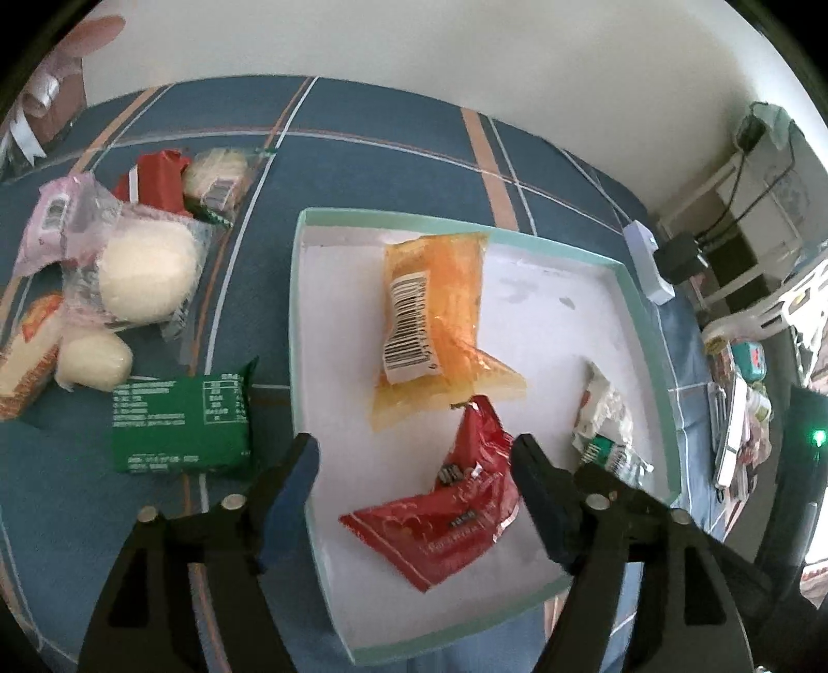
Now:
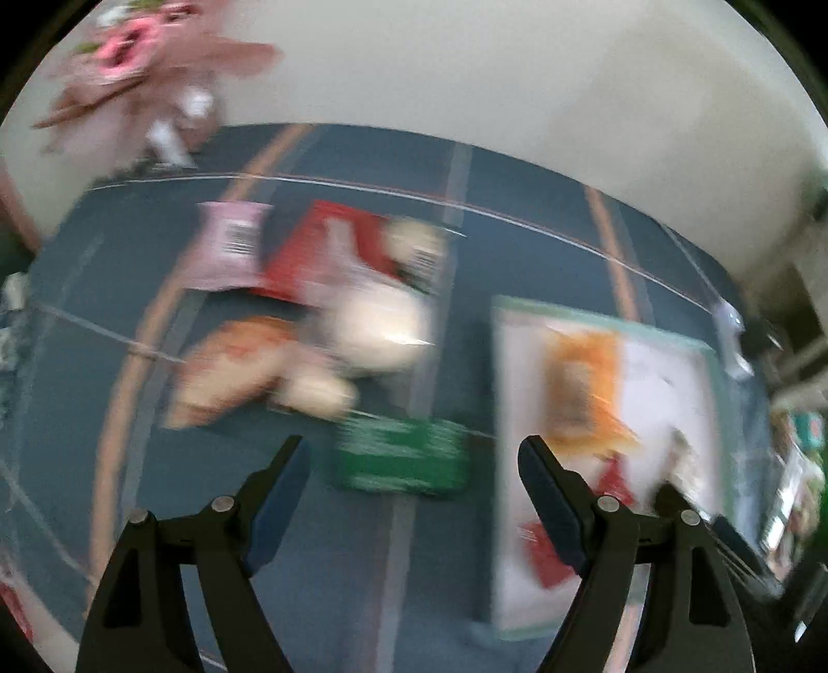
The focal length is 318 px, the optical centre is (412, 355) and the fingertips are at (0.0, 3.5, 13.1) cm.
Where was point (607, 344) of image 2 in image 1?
[460, 248]
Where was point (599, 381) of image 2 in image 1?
[442, 296]
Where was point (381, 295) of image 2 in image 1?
[141, 230]
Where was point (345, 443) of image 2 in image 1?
[116, 417]
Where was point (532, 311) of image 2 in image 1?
[355, 223]
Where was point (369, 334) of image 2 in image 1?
[121, 277]
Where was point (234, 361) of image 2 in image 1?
[28, 341]
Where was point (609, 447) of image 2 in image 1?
[474, 390]
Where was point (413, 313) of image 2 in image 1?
[184, 247]
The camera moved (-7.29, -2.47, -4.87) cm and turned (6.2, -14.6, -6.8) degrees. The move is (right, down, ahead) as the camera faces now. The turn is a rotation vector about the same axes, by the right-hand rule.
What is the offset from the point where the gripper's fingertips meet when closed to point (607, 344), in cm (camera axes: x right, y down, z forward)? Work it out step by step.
Match in image 1: (460, 248)
Lens distortion: large, but it mostly cancels out here
Without the rotation = (460, 248) rotated by (-6.2, 14.6, 6.8) degrees = (557, 290)
Parallax in y = 290 - 344 = -54 px
Pixels from centre = 290 - 355 = -65 px
Depth = (focal length * move down - pixels from centre * move ahead) / parallax = (318 * (-2.47) - (-65) * (-4.87)) / (-54) = (-785.46 - 316.55) / (-54) = -1102.01 / (-54) = 20.4 cm
Right of the camera ~ 14.6 cm
Down from the camera ~ -0.9 cm
From the fingertips = (right, down, depth) - fingertips = (14.6, -0.9, 20.4) - (0.0, 3.5, 13.1) = (14.6, -4.4, 7.3) cm
Would the fingertips close on that exact spot? no
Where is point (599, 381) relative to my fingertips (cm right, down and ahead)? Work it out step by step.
Match in image 1: (442, 296)
Lens distortion: too large to triangulate
Estimated depth ~ 18.1 cm
Right of the camera ~ 12.2 cm
Down from the camera ~ 1.7 cm
From the fingertips = (right, down, depth) - fingertips = (12.2, 1.7, 18.1) - (0.0, 3.5, 13.1) = (12.2, -1.8, 5.0) cm
Would the fingertips close on that exact spot? no
